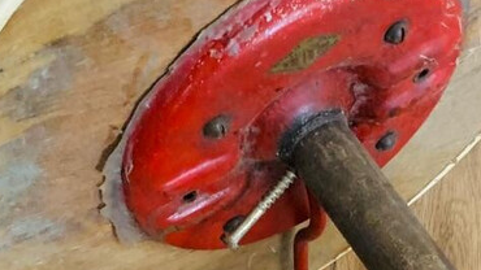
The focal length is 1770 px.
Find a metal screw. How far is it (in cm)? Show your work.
Position in the image: (252, 218)
Edges: (224, 243), (294, 173)
Size in pixels = sqrt((294 - 224)**2 + (243 - 173)**2) = 99 px
Actual size ~ 4.2 cm
Distance from the camera = focal length * actual size / size in pixels = 1770 * 4.2 / 99 = 75.1 cm
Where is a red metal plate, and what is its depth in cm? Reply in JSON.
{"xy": [284, 79], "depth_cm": 68.5}
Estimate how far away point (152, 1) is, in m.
0.632
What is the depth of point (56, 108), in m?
0.650
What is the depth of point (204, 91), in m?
0.666
